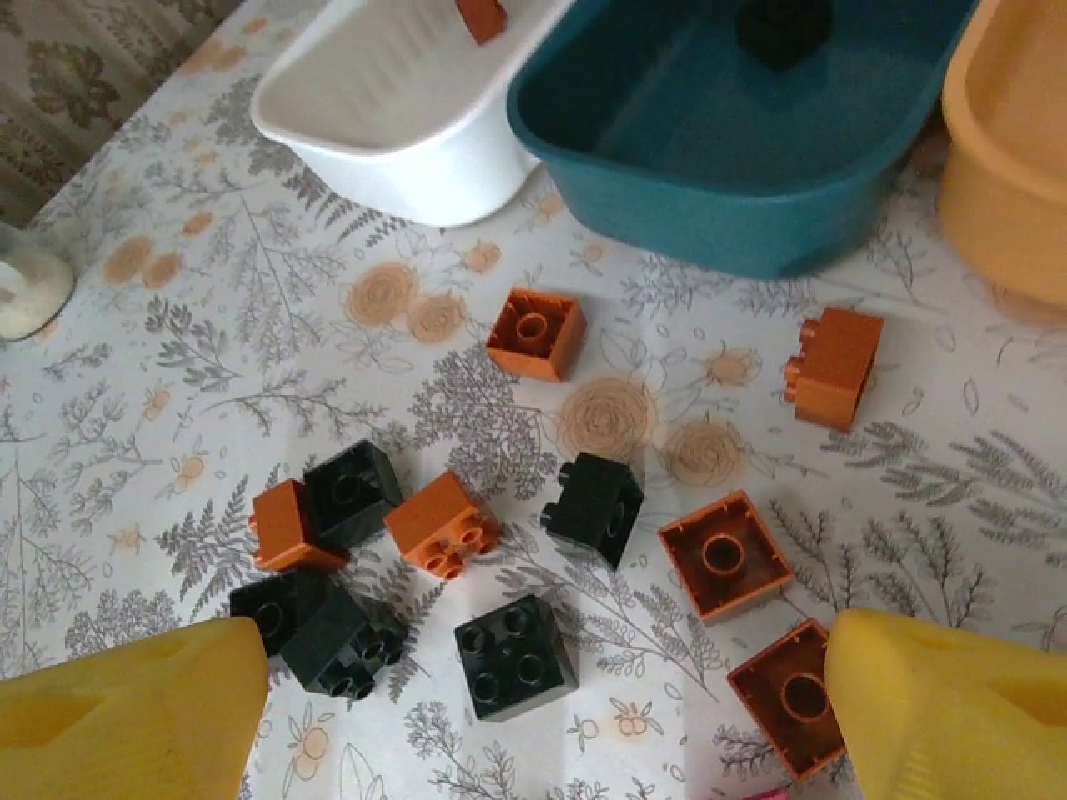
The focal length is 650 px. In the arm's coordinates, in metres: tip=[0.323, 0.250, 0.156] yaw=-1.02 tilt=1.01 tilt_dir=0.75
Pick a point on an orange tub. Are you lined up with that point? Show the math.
Orange tub: at (1006, 84)
Going straight down, the gripper lands at: (678, 722)
Gap right in the picture ~ 0.167 m
Gap up in the picture ~ 0.226 m
Picture right, in the arm's axes = (cos(yaw), sin(yaw)) = (cos(-1.02), sin(-1.02)) = (0.523, -0.852)
Picture up, in the arm's axes = (-sin(yaw), cos(yaw)) = (0.852, 0.523)
Move = gap right * picture right + gap up * picture up = 0.167 * (0.523, -0.852) + 0.226 * (0.852, 0.523) = (0.280, -0.024) m
New position = tip + move = (0.323, 0.250) + (0.280, -0.024) = (0.603, 0.226) m
Distance to move = sqrt(0.280**2 + (-0.024)**2) = 0.281 m
Lined up (within 0.02 m)? 0.281 >= 0.02, so no
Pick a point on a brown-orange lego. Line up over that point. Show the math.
Brown-orange lego: at (536, 340)
Going straight down, the gripper lands at: (678, 722)
Gap right in the picture ~ -0.037 m
Gap up in the picture ~ 0.142 m
Picture right, in the arm's axes = (cos(yaw), sin(yaw)) = (cos(-1.02), sin(-1.02)) = (0.523, -0.852)
Picture up, in the arm's axes = (-sin(yaw), cos(yaw)) = (0.852, 0.523)
Move = gap right * picture right + gap up * picture up = -0.037 * (0.523, -0.852) + 0.142 * (0.852, 0.523) = (0.102, 0.106) m
New position = tip + move = (0.323, 0.250) + (0.102, 0.106) = (0.425, 0.356) m
Distance to move = sqrt(0.102**2 + 0.106**2) = 0.147 m
Lined up to begin with (within 0.02 m)? 0.147 >= 0.02, so no
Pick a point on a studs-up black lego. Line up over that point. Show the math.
Studs-up black lego: at (512, 654)
Going straight down, the gripper lands at: (678, 722)
Gap right in the picture ~ -0.049 m
Gap up in the picture ~ 0.022 m
Picture right, in the arm's axes = (cos(yaw), sin(yaw)) = (cos(-1.02), sin(-1.02)) = (0.523, -0.852)
Picture up, in the arm's axes = (-sin(yaw), cos(yaw)) = (0.852, 0.523)
Move = gap right * picture right + gap up * picture up = -0.049 * (0.523, -0.852) + 0.022 * (0.852, 0.523) = (-0.007, 0.053) m
New position = tip + move = (0.323, 0.250) + (-0.007, 0.053) = (0.316, 0.303) m
Distance to move = sqrt((-0.007)**2 + 0.053**2) = 0.053 m
Lined up to begin with (within 0.02 m)? 0.053 >= 0.02, so no
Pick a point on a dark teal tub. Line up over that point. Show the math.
Dark teal tub: at (702, 157)
Going straight down, the gripper lands at: (678, 722)
Gap right in the picture ~ 0.045 m
Gap up in the picture ~ 0.241 m
Picture right, in the arm's axes = (cos(yaw), sin(yaw)) = (cos(-1.02), sin(-1.02)) = (0.523, -0.852)
Picture up, in the arm's axes = (-sin(yaw), cos(yaw)) = (0.852, 0.523)
Move = gap right * picture right + gap up * picture up = 0.045 * (0.523, -0.852) + 0.241 * (0.852, 0.523) = (0.229, 0.088) m
New position = tip + move = (0.323, 0.250) + (0.229, 0.088) = (0.552, 0.338) m
Distance to move = sqrt(0.229**2 + 0.088**2) = 0.245 m
Lined up to begin with (within 0.02 m)? 0.245 >= 0.02, so no
